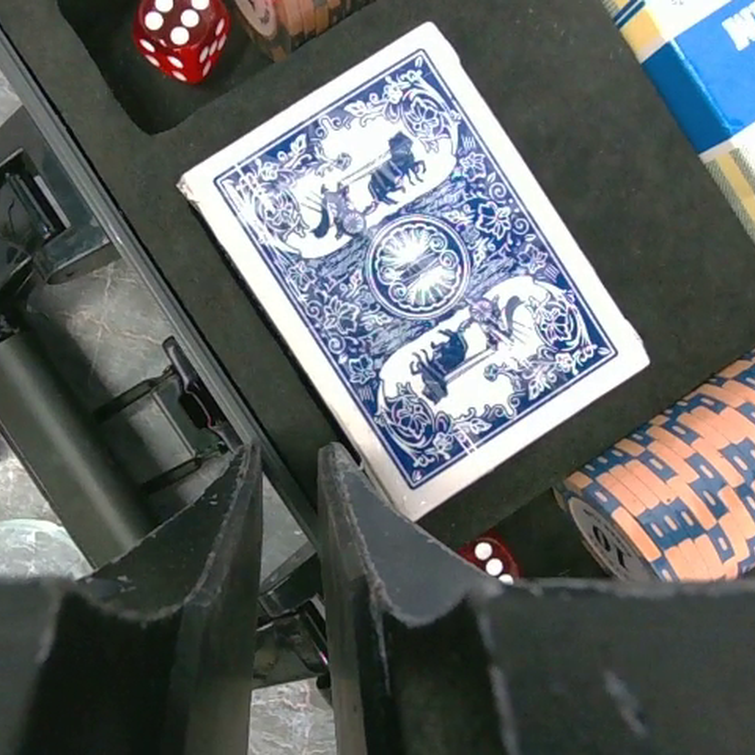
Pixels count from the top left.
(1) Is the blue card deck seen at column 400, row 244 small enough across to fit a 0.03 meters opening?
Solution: No
